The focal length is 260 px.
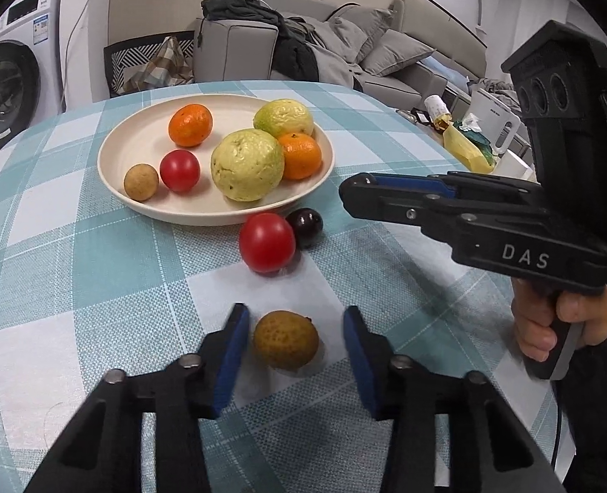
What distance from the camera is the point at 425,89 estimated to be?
1.25m

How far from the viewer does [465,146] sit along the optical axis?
1.759 feet

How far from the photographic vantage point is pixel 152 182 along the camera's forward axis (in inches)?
5.83

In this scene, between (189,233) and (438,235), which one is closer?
(438,235)

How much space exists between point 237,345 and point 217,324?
33 mm

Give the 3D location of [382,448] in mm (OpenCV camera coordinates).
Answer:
(40, 101, 98)

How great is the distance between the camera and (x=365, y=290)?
15.8cm

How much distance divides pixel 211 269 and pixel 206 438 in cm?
9.2

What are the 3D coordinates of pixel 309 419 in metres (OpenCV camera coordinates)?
(0.003, 0.081, 0.103)

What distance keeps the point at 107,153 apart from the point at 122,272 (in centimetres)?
10.6

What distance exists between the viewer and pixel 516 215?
3.39 inches

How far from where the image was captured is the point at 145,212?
12.9 centimetres

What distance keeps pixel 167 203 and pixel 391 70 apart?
5.119ft

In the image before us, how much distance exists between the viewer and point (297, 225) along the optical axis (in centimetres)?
15.4

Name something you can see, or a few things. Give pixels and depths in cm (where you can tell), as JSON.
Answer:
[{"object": "plate", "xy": [133, 139], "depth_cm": 18.9}, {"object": "cloth", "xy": [210, 289], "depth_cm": 13.5}, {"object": "longan", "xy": [141, 182], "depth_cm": 14.3}, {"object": "loose tomato", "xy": [267, 242], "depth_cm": 13.1}, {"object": "table", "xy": [47, 275]}]

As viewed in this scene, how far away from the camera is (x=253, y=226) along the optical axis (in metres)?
0.13

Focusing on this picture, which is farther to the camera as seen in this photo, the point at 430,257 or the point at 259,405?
the point at 430,257

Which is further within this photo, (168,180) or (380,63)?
(380,63)
